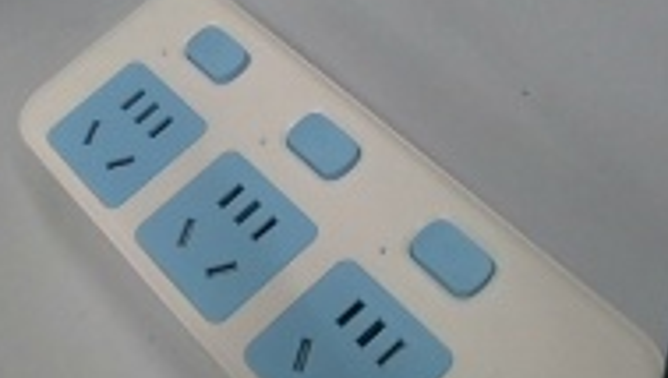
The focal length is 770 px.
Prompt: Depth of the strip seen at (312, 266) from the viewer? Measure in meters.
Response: Approximately 0.181 m.

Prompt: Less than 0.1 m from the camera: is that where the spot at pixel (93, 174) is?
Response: Nope.

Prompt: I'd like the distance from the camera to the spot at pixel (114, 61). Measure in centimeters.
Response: Approximately 21.3 cm.

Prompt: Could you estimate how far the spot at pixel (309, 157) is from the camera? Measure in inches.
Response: Approximately 7.6 in.

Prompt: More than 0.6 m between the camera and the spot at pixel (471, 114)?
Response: Nope.

